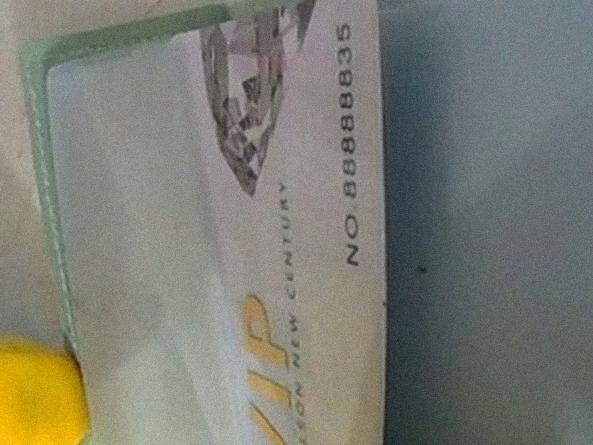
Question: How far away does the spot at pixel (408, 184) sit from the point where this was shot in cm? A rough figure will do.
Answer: 10 cm

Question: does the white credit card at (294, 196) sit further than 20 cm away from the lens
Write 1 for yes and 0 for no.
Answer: 0

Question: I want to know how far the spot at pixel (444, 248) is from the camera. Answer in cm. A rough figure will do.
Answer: 9 cm

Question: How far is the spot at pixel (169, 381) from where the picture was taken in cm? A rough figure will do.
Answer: 13 cm

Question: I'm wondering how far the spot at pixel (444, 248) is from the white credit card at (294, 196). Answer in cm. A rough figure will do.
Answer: 2 cm

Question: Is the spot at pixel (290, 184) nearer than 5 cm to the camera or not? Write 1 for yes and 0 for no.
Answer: 0

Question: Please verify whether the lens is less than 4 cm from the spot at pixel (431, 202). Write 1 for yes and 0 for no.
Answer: 0

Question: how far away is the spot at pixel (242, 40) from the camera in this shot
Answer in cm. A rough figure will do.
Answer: 10 cm

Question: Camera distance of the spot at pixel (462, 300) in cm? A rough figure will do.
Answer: 9 cm

